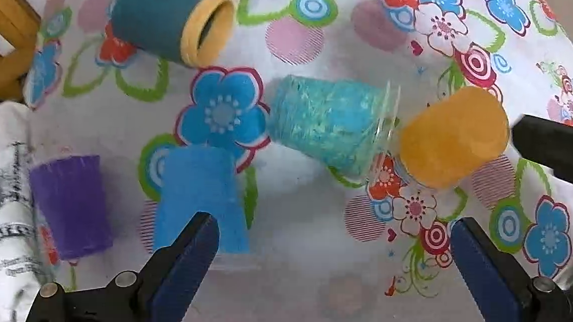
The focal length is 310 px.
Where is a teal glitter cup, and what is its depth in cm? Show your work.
Location: (339, 123)
Endpoints: (268, 122), (392, 131)
Apparent size = √((392 - 268)² + (131 - 122)²) = 124 px
Real size ≈ 8.2 cm
Depth = focal length × real size / apparent size = 310 × 8.2 / 124 = 20.5 cm
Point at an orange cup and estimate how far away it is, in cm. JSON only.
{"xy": [461, 132], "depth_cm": 18.6}
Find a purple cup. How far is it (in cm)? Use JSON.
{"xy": [79, 227], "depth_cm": 15.4}
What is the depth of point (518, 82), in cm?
30.8
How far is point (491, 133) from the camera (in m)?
0.185
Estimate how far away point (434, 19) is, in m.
0.307
